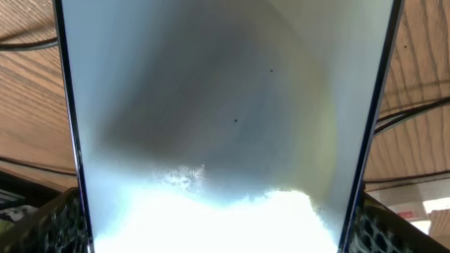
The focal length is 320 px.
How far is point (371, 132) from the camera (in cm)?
7.5
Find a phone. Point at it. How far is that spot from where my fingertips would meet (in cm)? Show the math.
Where the fingertips would meet: at (219, 206), depth ≈ 9.5 cm
Phone: at (226, 12), depth ≈ 6.6 cm
Forward = object depth - fingertip depth = 6.6 - 9.5 = -2.9 cm
Right of the fingertips ≈ 0.2 cm
Down from the fingertips ≈ -5.0 cm
Total distance = √(forward² + right² + down²) = √((-2.9)² + 0.2² + (-5.0)²) = 5.8 cm
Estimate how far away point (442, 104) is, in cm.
25.7
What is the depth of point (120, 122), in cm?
7.5
